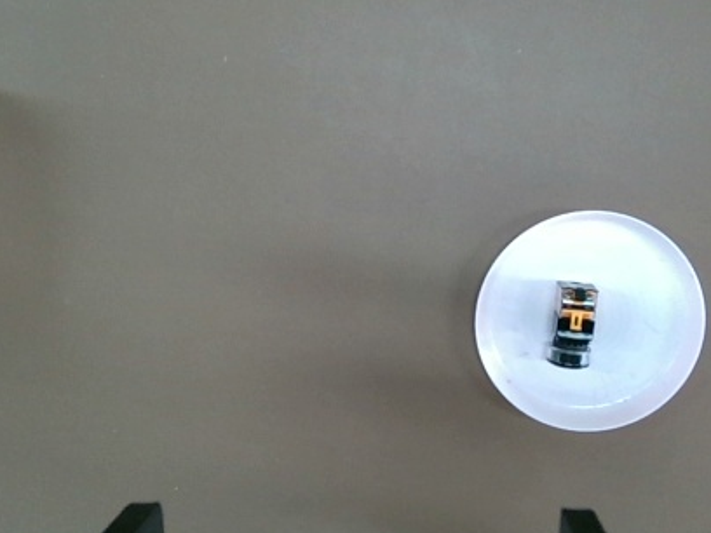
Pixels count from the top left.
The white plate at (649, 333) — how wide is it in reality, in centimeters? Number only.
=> 18.6
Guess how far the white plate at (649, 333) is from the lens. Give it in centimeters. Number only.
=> 56.1
